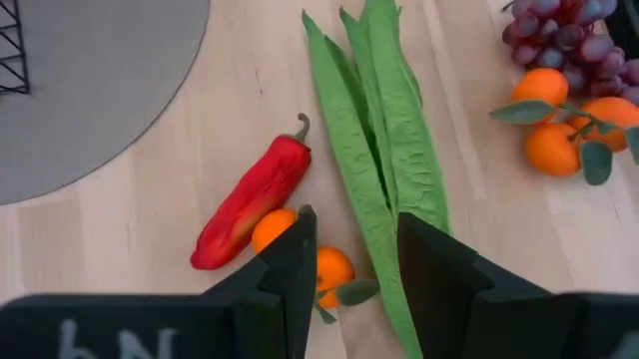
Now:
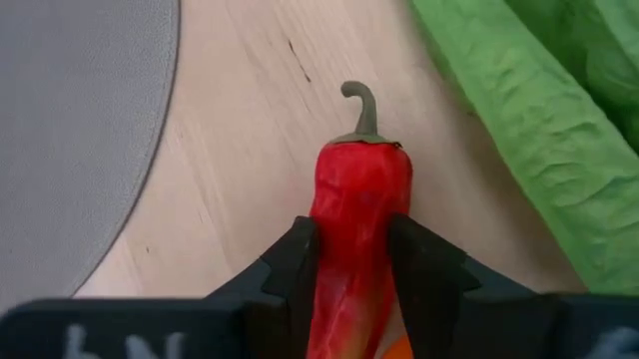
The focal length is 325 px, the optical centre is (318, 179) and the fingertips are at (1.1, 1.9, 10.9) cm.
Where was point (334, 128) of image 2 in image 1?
[269, 121]
